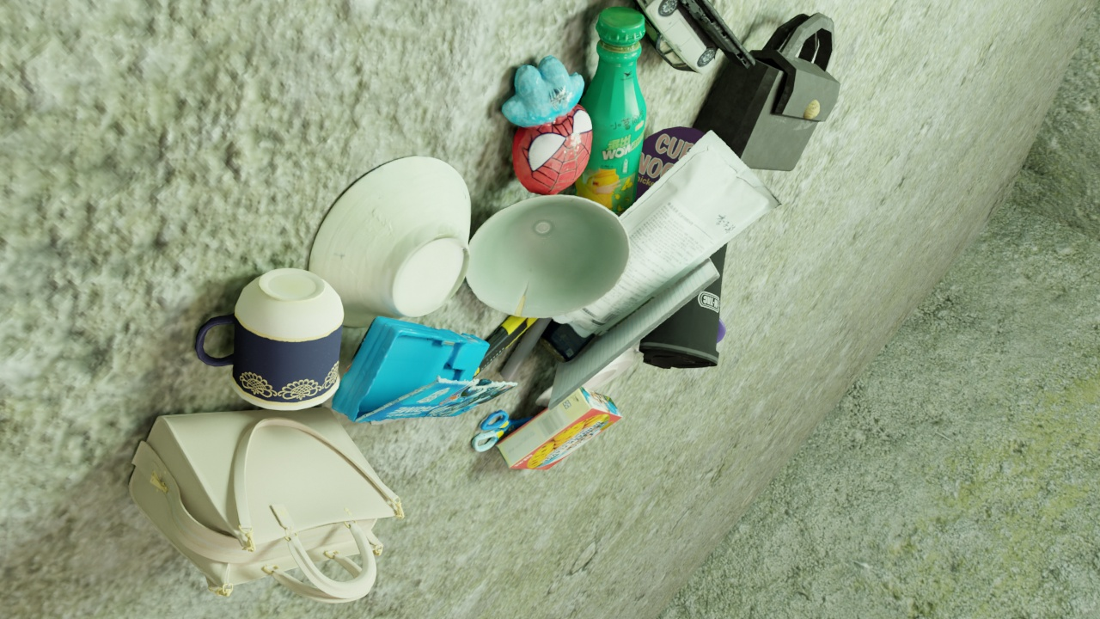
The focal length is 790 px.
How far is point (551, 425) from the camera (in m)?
1.078
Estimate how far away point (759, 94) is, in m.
0.960
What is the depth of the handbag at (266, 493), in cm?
66.0
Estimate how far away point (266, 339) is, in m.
0.579
